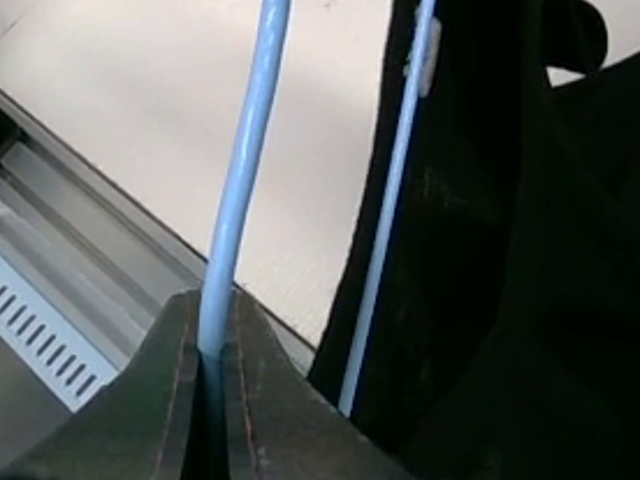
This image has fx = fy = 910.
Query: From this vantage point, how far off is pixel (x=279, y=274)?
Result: Its depth is about 23.3 inches.
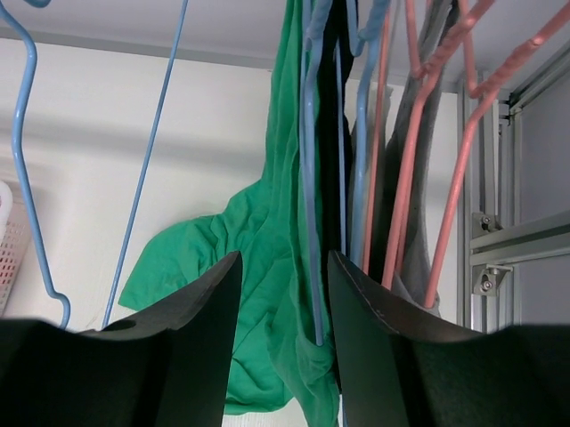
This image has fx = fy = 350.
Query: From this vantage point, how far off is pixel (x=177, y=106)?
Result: Its depth is about 24.0 inches.
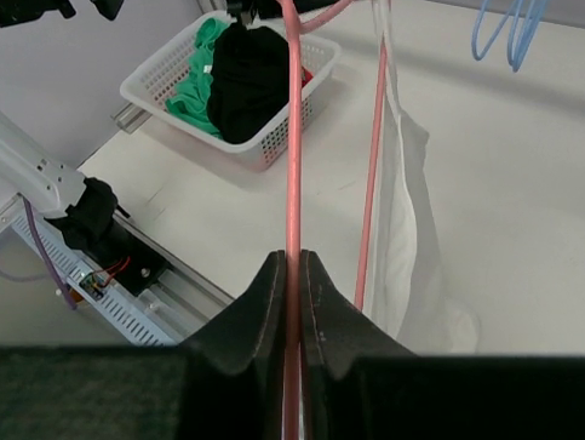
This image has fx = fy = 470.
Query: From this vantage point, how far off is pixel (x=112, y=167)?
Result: Its depth is about 35.1 inches.
